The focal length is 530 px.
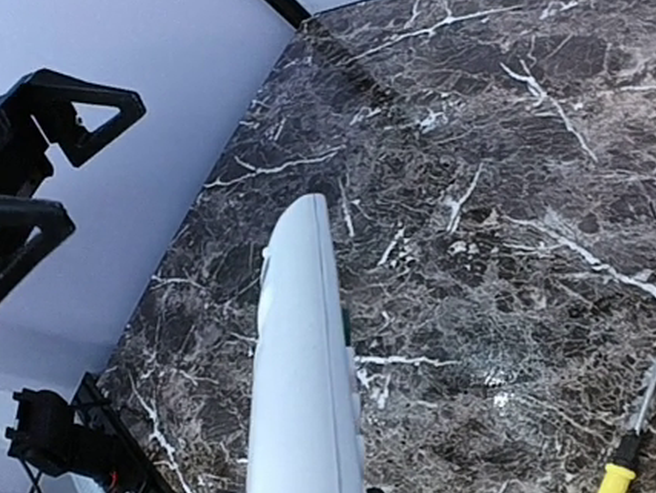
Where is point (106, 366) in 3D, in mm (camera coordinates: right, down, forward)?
(-356, 195, 786)

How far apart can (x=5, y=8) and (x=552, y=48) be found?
70.8cm

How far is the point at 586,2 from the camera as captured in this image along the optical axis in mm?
446

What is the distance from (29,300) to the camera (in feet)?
2.260

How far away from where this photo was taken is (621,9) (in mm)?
411

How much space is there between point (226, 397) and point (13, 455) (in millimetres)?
260

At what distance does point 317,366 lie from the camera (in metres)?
0.100

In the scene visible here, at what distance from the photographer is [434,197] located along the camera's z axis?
46.8 centimetres

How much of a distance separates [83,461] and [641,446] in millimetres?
568

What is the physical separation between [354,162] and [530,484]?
38.0cm

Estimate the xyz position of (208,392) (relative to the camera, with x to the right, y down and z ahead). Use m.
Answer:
(-0.128, 0.158, 0.543)

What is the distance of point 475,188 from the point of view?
1.439 ft

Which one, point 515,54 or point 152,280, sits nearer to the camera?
point 515,54

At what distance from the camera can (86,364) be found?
0.757 m

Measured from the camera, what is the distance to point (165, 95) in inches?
30.94

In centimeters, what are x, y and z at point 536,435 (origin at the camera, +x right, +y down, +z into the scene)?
(13.4, 12.0, 30.5)

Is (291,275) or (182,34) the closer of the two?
(291,275)

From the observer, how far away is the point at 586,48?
16.65 inches

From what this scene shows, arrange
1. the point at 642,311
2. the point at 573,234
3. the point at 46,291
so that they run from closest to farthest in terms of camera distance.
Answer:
the point at 642,311, the point at 573,234, the point at 46,291

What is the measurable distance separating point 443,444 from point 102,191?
0.620 meters

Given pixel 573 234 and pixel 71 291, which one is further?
pixel 71 291

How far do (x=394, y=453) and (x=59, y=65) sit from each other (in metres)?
0.680

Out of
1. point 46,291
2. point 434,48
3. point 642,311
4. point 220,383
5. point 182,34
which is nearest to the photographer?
point 642,311
